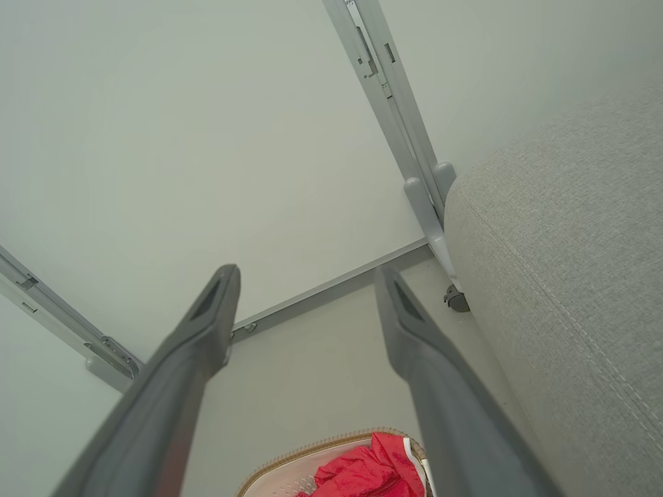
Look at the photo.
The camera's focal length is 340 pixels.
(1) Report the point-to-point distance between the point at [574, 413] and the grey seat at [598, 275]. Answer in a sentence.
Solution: It comes to 10.1 centimeters.
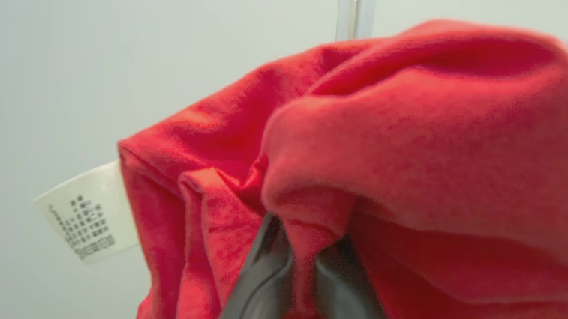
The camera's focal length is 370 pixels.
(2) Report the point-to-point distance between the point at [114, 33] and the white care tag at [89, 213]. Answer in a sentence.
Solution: It comes to 57.6 centimeters.
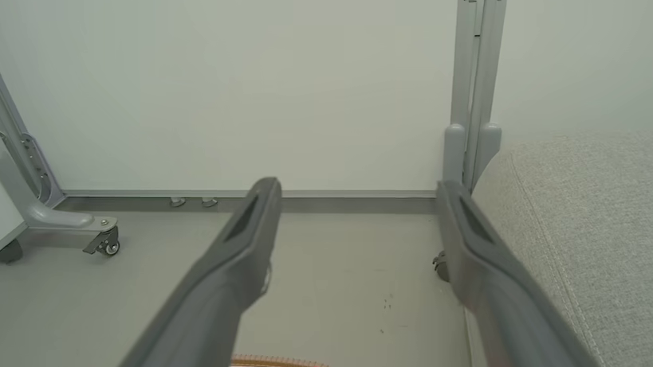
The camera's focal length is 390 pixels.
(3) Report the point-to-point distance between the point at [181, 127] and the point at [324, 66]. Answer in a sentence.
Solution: It comes to 34.7 centimeters.
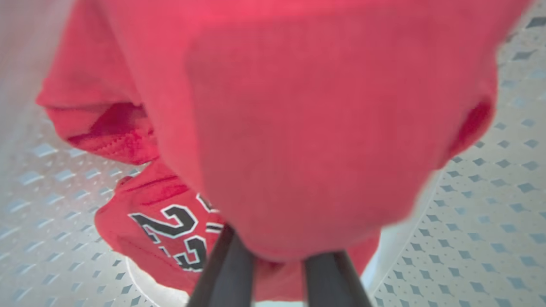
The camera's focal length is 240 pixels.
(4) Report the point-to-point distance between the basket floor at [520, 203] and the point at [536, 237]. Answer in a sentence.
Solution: It comes to 2.2 centimeters.
